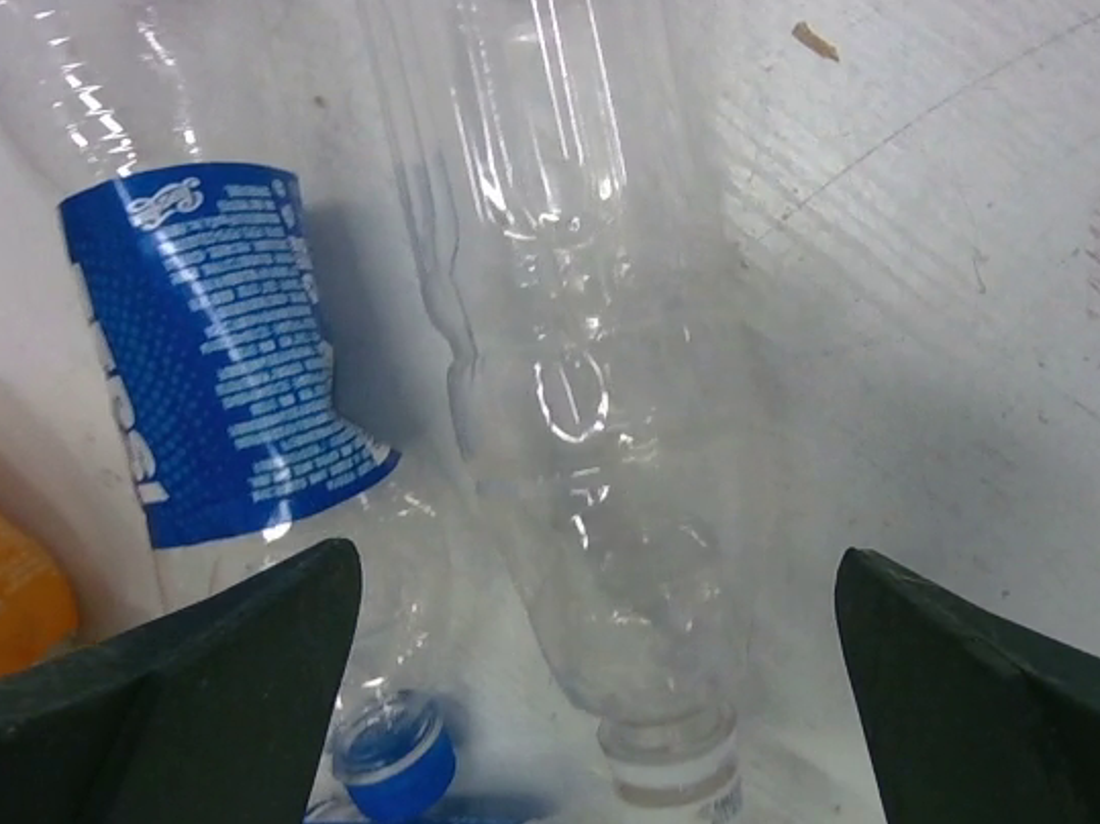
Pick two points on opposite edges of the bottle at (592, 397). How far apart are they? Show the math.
Physical size ~ 8.1 cm
Edges: (455, 427), (758, 362)
Apparent size = sqrt((758 - 455)**2 + (427 - 362)**2) = 310 px
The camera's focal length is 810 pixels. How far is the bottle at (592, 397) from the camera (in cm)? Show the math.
Depth = focal length * physical size / apparent size = 810 * 8.1 / 310 = 21.2 cm
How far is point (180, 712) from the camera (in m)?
0.09
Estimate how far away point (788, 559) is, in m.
0.21
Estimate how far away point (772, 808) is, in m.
0.22
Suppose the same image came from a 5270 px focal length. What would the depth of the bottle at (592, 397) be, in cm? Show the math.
Depth = focal length * physical size / apparent size = 5270 * 8.1 / 310 = 137.7 cm
